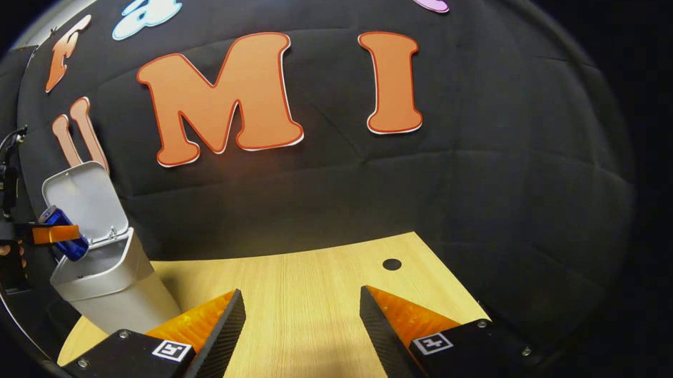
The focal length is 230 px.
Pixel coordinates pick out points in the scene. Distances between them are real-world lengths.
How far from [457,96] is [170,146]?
735 mm

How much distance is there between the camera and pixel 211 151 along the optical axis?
45.4 centimetres

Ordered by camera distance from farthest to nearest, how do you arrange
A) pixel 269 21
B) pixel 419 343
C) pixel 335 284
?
pixel 335 284 > pixel 269 21 > pixel 419 343

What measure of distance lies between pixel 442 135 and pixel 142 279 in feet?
2.540

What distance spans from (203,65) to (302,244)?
0.574m

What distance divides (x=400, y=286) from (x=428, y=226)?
0.266 metres

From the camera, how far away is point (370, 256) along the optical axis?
24.20 inches

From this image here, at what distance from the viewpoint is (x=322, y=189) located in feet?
1.831

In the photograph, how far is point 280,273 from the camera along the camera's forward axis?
1.855 ft

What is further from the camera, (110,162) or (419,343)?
(110,162)

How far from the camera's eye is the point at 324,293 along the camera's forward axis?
50.0cm

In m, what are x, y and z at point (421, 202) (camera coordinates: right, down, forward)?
(0.250, 0.043, 0.642)

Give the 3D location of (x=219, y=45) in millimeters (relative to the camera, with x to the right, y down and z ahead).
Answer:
(-226, -354, 352)

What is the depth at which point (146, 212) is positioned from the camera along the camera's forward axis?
46.8 centimetres

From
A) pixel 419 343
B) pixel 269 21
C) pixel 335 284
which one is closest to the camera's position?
pixel 419 343

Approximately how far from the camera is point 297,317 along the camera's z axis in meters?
0.434

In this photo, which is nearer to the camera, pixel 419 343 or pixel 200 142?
pixel 419 343

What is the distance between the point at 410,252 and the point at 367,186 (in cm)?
24.7

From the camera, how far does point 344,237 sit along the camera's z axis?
640mm

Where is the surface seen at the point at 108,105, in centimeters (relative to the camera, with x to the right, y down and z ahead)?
(-54.1, -25.0, 31.9)

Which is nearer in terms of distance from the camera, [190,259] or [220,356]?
[220,356]

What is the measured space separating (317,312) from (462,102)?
702 millimetres

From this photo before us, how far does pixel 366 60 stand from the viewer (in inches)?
17.32
